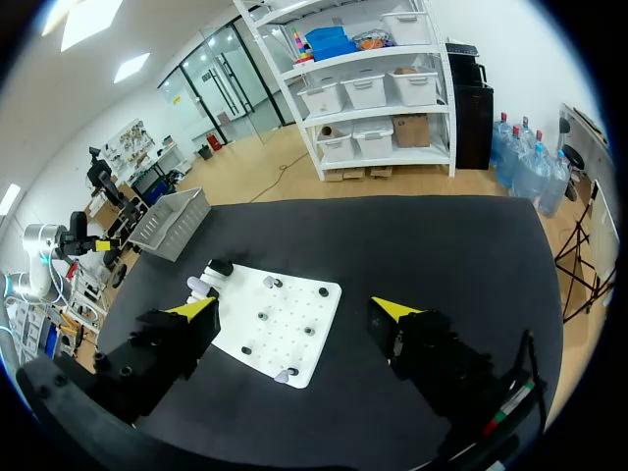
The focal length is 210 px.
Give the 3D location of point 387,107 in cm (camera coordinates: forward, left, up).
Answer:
(113.9, -57.7, 82.0)

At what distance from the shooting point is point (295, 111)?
4.579 ft

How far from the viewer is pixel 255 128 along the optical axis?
11.466 feet

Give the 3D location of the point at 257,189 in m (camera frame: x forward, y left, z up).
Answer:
(2.203, 0.476, 0.426)

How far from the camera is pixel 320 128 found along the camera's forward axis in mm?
1605

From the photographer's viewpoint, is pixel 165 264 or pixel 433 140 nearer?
pixel 165 264

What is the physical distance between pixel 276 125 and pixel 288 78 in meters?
2.569

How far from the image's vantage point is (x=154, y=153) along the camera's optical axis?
11.209 ft

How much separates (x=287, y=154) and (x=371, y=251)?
8.067ft

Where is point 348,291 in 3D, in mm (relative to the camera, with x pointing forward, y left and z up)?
(284, -68, -91)

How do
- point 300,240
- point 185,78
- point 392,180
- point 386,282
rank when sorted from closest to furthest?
point 386,282 → point 300,240 → point 392,180 → point 185,78

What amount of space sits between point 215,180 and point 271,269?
2987 mm

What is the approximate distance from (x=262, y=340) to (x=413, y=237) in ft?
0.921

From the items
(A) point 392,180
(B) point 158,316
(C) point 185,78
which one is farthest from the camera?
(C) point 185,78

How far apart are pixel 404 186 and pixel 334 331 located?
145.8cm

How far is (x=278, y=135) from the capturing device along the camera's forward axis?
126.76 inches

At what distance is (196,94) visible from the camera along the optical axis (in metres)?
3.248

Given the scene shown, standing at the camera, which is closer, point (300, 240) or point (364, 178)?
point (300, 240)

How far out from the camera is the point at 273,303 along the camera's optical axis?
30.9cm

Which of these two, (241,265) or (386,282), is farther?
(241,265)

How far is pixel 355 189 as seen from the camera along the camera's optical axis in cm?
161.1

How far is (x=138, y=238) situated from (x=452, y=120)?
1.876 metres

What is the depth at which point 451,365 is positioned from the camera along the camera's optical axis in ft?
0.131
